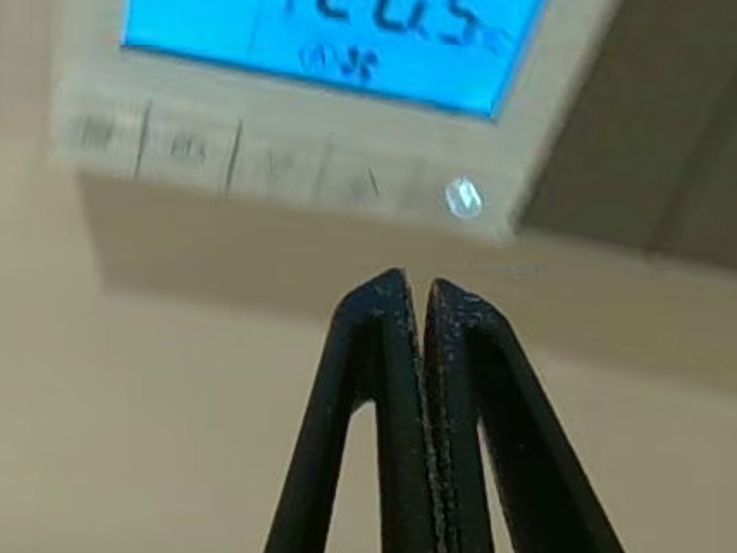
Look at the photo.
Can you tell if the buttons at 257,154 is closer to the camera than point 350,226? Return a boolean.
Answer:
True
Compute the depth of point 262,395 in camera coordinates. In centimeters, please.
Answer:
26.0 centimeters.
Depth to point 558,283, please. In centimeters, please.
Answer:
24.0 centimeters.
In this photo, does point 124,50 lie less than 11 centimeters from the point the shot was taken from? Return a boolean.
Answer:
False
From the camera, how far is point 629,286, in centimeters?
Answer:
24.2 centimeters.
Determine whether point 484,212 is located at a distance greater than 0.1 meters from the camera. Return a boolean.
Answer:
True
